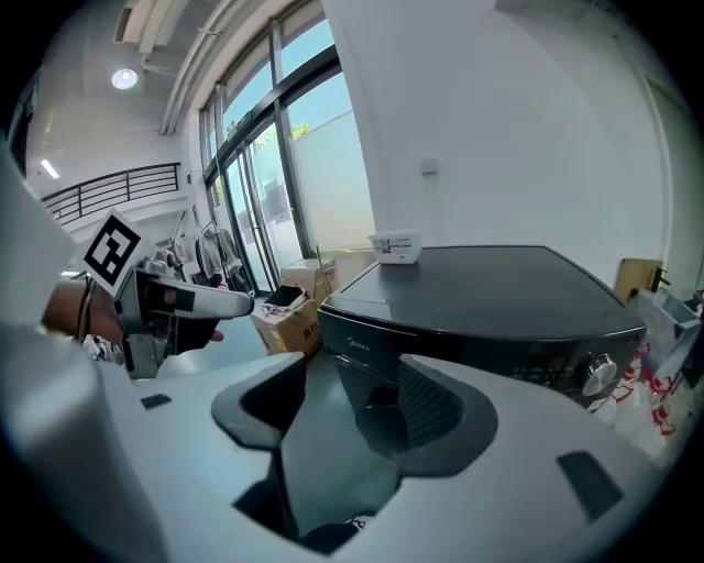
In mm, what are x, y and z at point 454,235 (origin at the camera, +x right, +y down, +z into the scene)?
(578, -220, 835)

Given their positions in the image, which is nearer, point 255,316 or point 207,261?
point 255,316

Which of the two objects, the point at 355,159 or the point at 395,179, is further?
the point at 355,159

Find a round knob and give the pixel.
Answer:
[598, 374]

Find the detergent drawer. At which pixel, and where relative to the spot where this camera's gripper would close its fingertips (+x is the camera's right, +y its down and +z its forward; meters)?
(355, 342), offset (0.014, 0.066, 0.172)

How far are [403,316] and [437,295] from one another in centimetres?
8.4

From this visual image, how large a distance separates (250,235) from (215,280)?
1202 mm

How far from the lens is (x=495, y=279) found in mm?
271

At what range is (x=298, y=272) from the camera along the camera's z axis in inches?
52.58

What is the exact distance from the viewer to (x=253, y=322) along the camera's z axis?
121.3 centimetres

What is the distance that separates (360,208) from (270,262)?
153.9 centimetres

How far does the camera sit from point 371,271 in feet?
1.571

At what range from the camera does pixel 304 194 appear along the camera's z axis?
61.61 inches

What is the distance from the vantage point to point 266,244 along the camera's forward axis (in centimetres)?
210.3

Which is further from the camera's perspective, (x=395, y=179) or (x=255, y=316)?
(x=255, y=316)

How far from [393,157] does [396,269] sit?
77.8 cm

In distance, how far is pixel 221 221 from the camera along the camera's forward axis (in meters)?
2.632

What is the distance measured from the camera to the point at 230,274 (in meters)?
2.392

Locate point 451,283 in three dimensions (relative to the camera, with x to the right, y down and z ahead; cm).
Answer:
(20.1, 1.7, 30.6)
